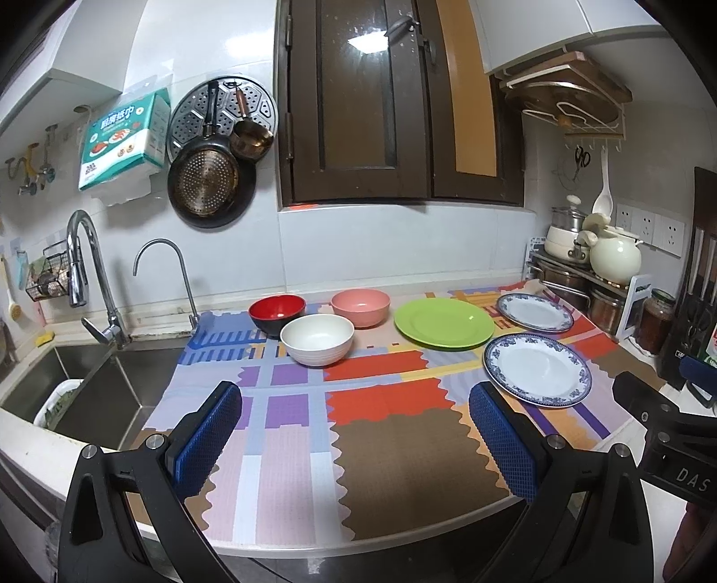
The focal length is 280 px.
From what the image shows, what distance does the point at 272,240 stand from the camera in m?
0.60

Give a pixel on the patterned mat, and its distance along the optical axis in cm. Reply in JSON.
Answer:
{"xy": [380, 448], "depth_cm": 29.3}

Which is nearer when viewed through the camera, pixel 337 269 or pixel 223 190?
pixel 223 190

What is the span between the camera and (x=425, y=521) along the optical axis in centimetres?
19.9

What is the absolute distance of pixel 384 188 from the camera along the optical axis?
23.22 inches

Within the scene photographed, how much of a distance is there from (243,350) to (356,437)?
0.29 meters

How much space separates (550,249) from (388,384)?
603mm

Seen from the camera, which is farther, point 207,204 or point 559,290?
point 559,290

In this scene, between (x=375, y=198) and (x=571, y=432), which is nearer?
(x=571, y=432)

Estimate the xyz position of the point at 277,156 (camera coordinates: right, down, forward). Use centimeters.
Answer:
(-18.2, -34.5, 55.7)

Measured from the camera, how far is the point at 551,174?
0.62 metres

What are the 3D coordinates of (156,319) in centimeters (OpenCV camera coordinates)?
(-53.8, 4.0, 60.2)

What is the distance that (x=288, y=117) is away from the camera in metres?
0.54

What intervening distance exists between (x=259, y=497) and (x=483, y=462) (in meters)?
0.25

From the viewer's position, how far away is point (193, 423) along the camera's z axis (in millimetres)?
75

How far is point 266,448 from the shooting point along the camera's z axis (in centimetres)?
29.2

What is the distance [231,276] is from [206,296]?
0.293 feet

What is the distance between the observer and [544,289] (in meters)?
0.64
